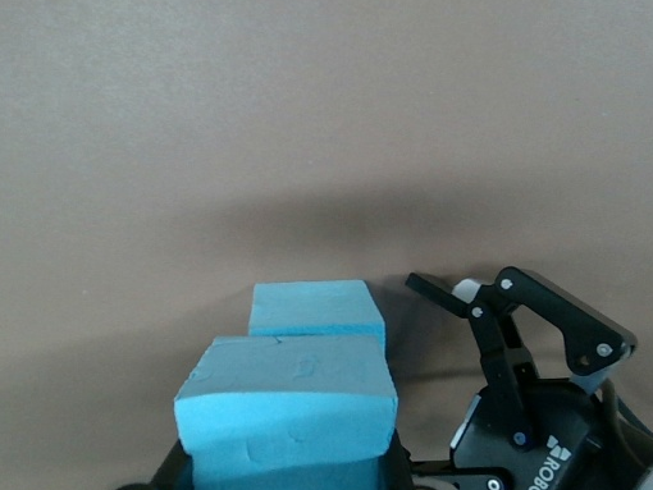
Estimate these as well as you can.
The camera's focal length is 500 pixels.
What depth does the camera see the point at (544, 268) at?

Roughly 283 mm.

The point at (626, 265) and the point at (364, 9): which of them is farther from the lens?

The point at (626, 265) is deeper.

How far away does the point at (571, 65) sit from the point where this was shot?

Depth: 259 mm.

